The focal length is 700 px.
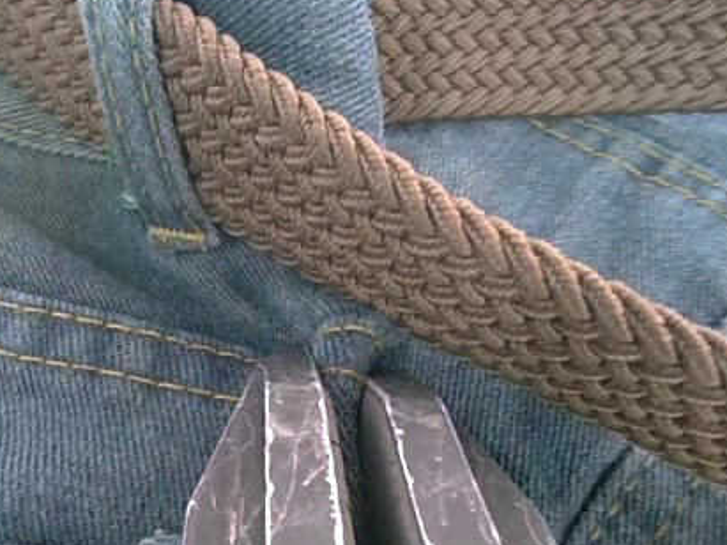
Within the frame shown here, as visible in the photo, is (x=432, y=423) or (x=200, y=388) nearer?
(x=432, y=423)

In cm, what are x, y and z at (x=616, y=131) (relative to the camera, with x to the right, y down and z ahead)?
(3.8, -2.1, 11.2)

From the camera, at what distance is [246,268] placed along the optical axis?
0.319ft

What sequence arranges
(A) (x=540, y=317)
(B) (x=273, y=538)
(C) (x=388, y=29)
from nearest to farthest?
1. (B) (x=273, y=538)
2. (A) (x=540, y=317)
3. (C) (x=388, y=29)

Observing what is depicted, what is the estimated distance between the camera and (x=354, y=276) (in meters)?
0.09

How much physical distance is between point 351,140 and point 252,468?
0.135 ft

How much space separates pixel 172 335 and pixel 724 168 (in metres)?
0.09

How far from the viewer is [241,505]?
6.2 cm

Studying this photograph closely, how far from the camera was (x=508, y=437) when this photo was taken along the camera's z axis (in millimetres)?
93

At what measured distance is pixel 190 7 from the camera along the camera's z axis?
9.5cm

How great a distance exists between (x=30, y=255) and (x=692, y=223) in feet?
0.32

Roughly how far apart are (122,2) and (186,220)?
0.095 ft

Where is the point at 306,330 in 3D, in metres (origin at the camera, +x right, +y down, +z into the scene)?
(-0.008, 0.008, 0.095)

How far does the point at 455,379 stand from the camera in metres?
0.09

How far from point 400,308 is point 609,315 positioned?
0.03 metres

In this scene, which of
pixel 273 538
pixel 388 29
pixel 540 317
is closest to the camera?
pixel 273 538

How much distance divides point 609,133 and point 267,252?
56 mm

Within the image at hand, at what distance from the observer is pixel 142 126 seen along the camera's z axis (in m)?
0.09

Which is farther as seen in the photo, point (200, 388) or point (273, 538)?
point (200, 388)

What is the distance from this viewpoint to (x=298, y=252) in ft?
0.30

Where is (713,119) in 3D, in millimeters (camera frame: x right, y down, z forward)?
(53, -23, 113)

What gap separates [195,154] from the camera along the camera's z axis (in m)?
0.09
